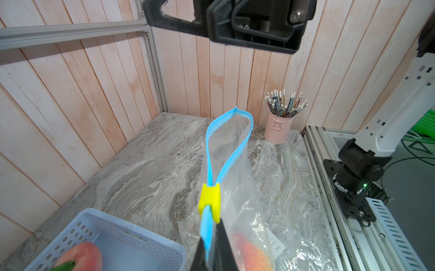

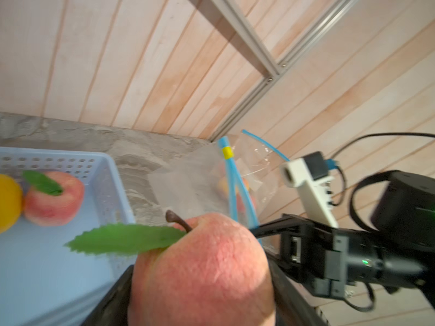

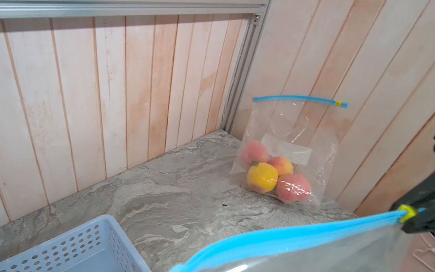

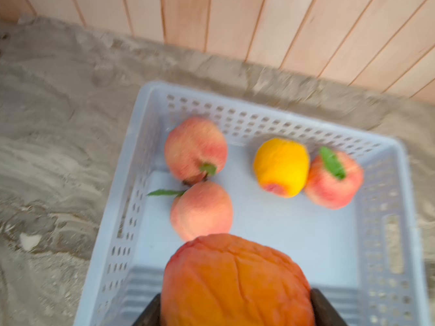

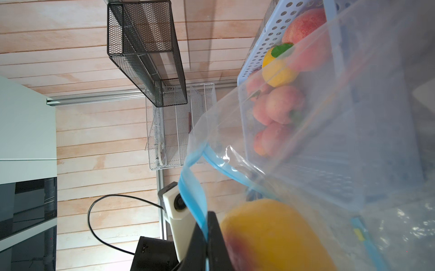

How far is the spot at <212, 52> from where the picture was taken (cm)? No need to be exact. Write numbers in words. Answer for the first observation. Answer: Sixty-three centimetres.
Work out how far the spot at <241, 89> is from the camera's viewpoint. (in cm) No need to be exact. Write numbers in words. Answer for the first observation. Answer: Sixty-eight centimetres.
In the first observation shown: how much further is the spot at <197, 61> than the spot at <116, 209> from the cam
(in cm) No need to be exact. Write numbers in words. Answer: Twenty-five centimetres.
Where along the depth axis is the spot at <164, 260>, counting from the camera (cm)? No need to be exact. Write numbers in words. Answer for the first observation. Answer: Thirty-two centimetres.
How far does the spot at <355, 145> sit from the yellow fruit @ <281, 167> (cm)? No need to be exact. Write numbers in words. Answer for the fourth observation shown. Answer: Twelve centimetres.
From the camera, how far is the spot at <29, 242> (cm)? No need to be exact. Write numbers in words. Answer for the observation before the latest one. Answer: Twenty-six centimetres.
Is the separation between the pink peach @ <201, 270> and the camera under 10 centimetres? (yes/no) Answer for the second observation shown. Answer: Yes.
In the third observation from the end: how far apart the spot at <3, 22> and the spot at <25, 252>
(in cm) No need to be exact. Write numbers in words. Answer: Thirty-one centimetres.
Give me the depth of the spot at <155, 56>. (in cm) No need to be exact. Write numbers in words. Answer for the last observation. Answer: Fifty-five centimetres.
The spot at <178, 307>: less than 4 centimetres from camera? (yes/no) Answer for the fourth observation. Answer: No.
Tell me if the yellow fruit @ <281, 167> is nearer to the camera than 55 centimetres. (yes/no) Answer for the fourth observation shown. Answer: Yes.
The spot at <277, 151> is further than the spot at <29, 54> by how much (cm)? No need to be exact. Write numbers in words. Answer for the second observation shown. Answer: Forty-six centimetres.
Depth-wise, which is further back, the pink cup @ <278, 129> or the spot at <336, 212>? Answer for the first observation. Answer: The pink cup @ <278, 129>.
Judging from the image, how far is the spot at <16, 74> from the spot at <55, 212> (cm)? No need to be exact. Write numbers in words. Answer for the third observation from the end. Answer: Twenty-seven centimetres.
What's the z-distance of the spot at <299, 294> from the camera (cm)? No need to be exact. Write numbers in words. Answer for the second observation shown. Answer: Seven centimetres.
